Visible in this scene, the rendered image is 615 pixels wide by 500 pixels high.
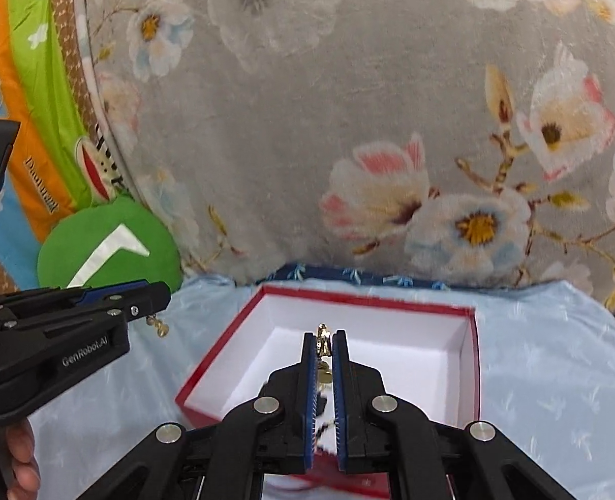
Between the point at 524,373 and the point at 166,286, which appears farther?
the point at 524,373

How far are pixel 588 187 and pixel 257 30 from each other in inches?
21.58

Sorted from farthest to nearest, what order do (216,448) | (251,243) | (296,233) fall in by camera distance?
1. (251,243)
2. (296,233)
3. (216,448)

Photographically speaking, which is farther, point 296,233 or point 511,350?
point 296,233

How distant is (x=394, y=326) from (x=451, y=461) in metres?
0.402

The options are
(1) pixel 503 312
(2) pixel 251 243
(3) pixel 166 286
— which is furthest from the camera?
(2) pixel 251 243

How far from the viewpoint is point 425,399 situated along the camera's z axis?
0.370m

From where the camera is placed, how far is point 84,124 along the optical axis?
0.547 meters

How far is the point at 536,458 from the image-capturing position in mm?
247

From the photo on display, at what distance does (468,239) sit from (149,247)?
657mm

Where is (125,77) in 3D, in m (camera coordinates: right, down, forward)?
(-0.361, -0.341, 0.477)

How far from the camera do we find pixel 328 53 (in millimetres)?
364

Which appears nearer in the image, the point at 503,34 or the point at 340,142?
the point at 503,34

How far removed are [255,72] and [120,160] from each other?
0.416 m

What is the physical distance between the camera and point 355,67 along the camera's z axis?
366mm

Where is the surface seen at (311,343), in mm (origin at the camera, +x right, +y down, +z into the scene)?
(1, 35, 114)

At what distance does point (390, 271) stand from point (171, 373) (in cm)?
43.1

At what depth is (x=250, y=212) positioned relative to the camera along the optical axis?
0.580m

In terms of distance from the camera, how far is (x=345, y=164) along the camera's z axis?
460 mm

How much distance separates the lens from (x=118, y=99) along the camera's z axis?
51.4cm

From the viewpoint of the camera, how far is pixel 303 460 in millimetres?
63

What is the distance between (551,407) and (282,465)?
1.499 feet

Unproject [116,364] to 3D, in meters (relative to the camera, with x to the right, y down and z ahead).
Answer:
(-0.366, 0.210, 0.488)
